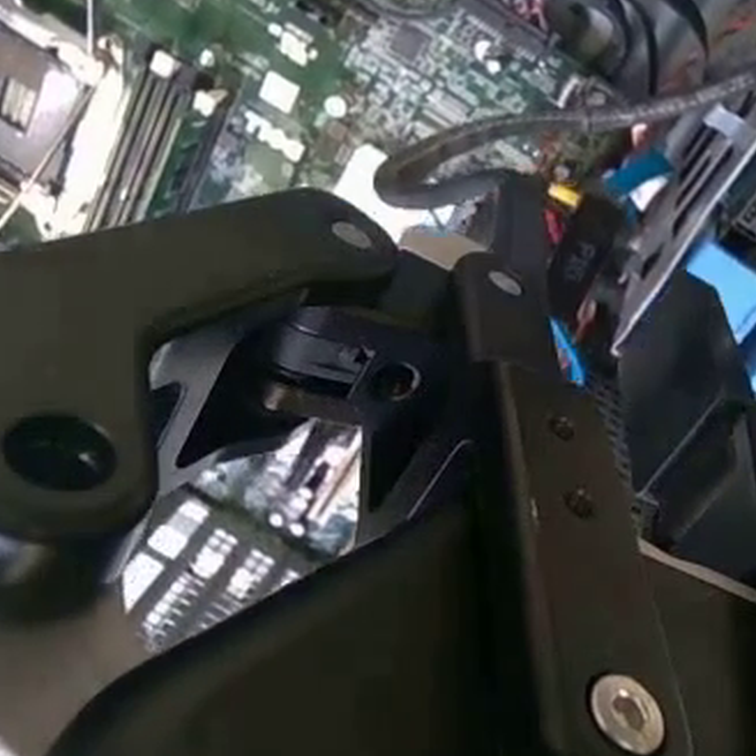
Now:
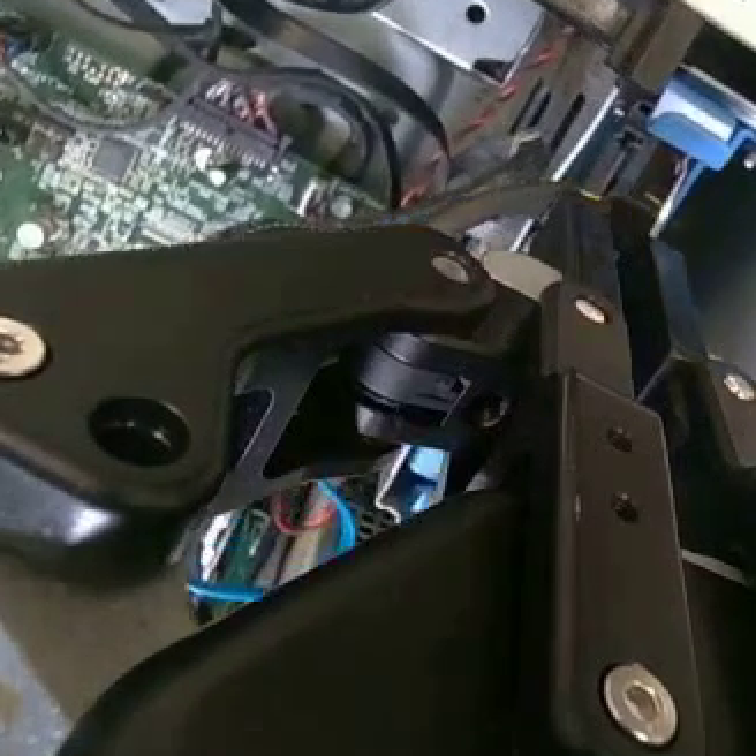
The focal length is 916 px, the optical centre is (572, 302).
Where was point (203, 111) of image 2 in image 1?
[488, 6]
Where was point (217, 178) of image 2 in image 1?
[493, 68]
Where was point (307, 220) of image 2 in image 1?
[563, 110]
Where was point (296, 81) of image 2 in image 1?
out of view
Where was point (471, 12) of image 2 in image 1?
out of view
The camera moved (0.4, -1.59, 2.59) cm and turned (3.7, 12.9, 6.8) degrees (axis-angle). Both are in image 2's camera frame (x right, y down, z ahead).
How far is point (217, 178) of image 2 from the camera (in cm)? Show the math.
Same point in image 1: (493, 68)
Lens distortion: small
With the camera's turn undone = (493, 68) rotated by (-3.7, -12.9, -6.8) degrees = (255, 144)
Parallax in x = 255 - 217 = 38 px
Pixels from centre = 255 - 572 = -317 px
Depth = (focal length * move right - pixels from centre * move ahead) / parallax = (916 * 0.4 - (-317) * 2.59) / 38 = (366.4 - (-821.03)) / 38 = 1187.43 / 38 = 31.2 cm
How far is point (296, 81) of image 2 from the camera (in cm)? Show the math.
Same point in image 1: out of view, so can't triangulate
Depth by eye ~ 29.0 cm
